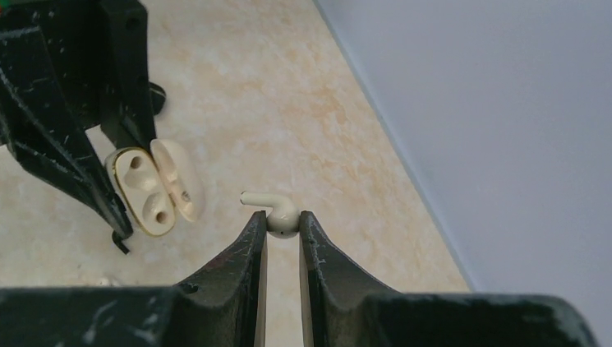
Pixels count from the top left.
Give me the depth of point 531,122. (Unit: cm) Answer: Depth: 51.4 centimeters.
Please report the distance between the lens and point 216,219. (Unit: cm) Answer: I'd say 46.3 centimeters.
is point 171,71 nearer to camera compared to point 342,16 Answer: yes
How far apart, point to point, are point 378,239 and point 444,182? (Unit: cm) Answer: Around 17.6 centimeters, point to point.
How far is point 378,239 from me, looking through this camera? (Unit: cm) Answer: 58.4 centimeters or so.
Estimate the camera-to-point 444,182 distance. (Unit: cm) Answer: Approximately 65.2 centimeters.
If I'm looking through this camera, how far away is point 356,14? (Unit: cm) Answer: 66.7 centimeters or so.
